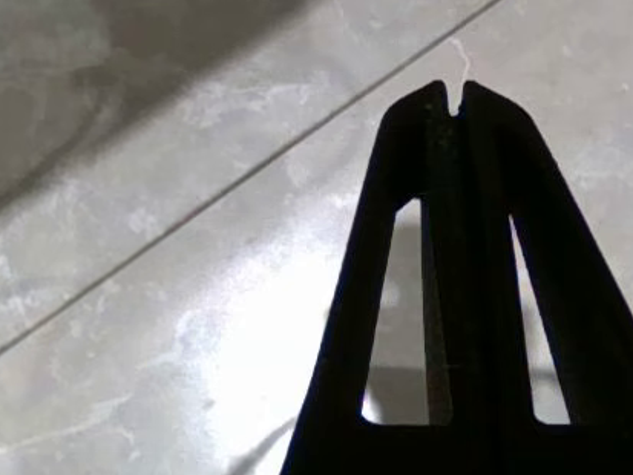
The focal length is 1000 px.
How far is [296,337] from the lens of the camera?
26.52 inches

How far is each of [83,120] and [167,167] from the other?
6.8 cm

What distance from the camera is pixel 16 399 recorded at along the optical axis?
26.55 inches

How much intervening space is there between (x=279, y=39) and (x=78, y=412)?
28.6 cm

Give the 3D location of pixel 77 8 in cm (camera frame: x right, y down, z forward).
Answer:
(-16.8, -16.3, 70.7)

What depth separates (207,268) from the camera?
2.228 ft

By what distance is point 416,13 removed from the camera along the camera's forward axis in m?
0.695

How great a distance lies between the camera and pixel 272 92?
0.693 meters

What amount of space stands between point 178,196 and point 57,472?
19.5 cm

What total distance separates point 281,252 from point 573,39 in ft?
0.830

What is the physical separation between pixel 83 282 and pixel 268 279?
0.124 meters

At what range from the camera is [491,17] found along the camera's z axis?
693 mm

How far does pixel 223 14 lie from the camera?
70.2 centimetres

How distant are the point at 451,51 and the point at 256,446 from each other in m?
0.299

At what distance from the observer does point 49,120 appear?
0.697 m

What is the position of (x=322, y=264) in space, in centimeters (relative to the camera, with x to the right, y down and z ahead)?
(0.5, 1.7, 67.7)

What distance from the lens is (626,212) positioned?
2.199 feet

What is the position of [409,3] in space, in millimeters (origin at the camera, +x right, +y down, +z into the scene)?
(67, -166, 697)
